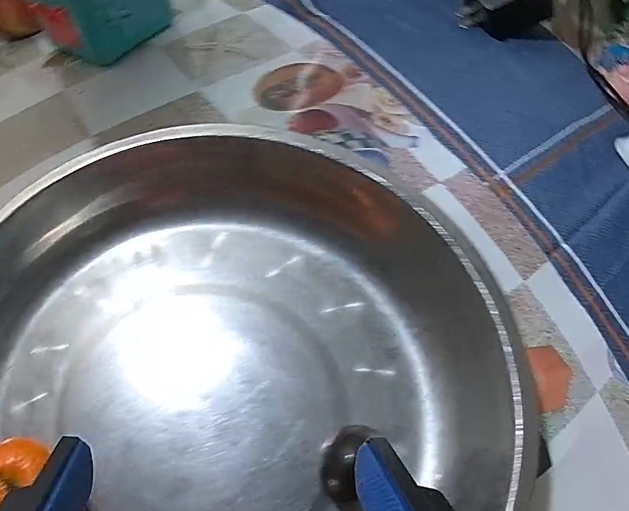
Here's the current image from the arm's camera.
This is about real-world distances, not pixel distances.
[request] How long would a straight line from the spot at pixel x=534, y=432 to the spot at pixel x=155, y=33 be?
[reply] 31.1 centimetres
[request] Depth of the spot at pixel x=249, y=209 from the viewer?
[reply] 19.8 centimetres
[request] Tell me the distance from the viewpoint to the spot at pixel x=534, y=432.
[reply] 13.4 centimetres
[request] Is the spot at pixel x=135, y=459 more in the foreground than the spot at pixel x=511, y=81?
[reply] yes
[request] Identify whichever of the spot at pixel x=441, y=432 and the spot at pixel x=155, y=33 lies farther from the camera.
[reply] the spot at pixel x=155, y=33
[request] Estimate depth: the spot at pixel x=466, y=238.
[reply] 16.8 centimetres
